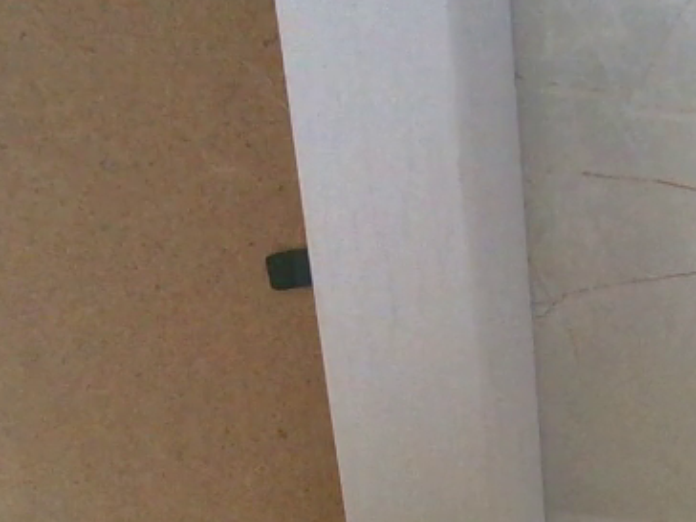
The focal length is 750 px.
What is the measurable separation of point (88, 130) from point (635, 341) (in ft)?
0.276

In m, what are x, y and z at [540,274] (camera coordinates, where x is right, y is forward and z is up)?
(0.025, 0.096, -0.002)

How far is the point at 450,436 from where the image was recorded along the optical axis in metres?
0.074

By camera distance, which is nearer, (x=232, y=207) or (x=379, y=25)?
(x=379, y=25)

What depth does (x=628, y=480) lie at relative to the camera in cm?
9.5

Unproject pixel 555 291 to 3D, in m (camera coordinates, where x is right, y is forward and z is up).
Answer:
(0.027, 0.095, -0.004)

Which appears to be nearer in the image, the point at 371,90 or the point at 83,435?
the point at 371,90

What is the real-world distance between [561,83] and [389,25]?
0.030m

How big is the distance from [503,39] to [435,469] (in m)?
0.049

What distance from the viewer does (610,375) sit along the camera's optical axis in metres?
0.094

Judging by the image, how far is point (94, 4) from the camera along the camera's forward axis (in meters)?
0.114

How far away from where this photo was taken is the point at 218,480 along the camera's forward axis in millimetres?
121

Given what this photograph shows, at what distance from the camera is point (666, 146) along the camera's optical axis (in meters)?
0.088

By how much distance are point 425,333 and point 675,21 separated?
47 millimetres

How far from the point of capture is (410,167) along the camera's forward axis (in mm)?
72

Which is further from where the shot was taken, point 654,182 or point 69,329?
point 69,329

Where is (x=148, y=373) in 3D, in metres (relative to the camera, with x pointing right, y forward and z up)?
(-0.031, 0.122, -0.018)

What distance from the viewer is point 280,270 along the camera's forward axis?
0.357 feet

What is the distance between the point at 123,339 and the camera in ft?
0.402

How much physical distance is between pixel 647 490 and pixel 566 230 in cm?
3.7
